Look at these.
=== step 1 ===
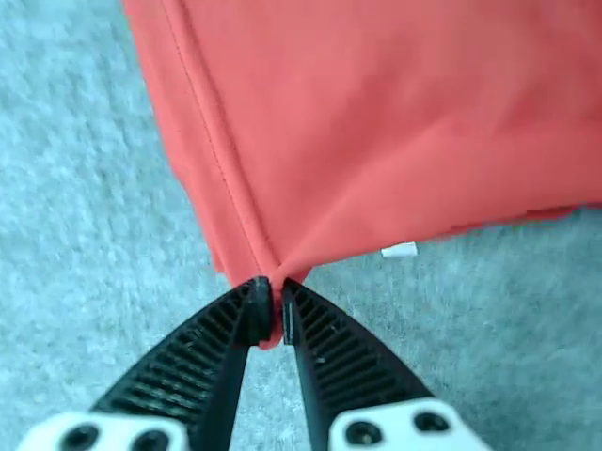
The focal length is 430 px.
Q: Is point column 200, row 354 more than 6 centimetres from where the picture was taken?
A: yep
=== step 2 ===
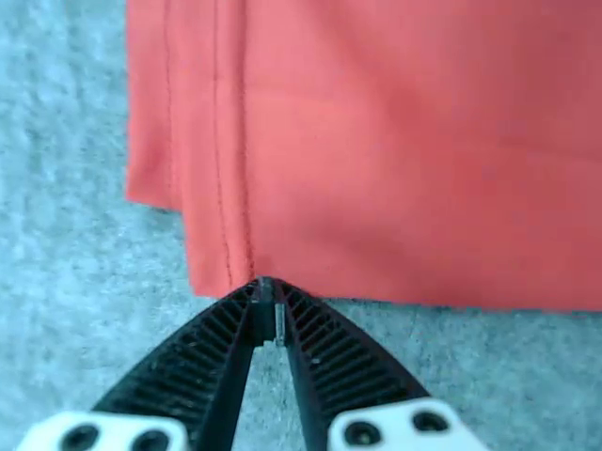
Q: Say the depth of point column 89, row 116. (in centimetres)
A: 12.0
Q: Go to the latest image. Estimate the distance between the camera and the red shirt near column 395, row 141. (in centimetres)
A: 12.2
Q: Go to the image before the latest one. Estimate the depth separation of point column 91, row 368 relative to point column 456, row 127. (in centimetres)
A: 4.7
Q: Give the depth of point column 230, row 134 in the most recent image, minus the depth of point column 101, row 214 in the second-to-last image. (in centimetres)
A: -5.5
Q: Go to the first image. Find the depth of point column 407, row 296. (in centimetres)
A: 17.9
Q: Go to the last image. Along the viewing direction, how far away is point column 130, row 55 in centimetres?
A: 11.7
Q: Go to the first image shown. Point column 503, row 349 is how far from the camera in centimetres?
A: 18.3
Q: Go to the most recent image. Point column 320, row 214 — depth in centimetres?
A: 12.5
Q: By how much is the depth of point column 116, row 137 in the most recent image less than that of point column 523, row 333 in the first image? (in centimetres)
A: 5.9
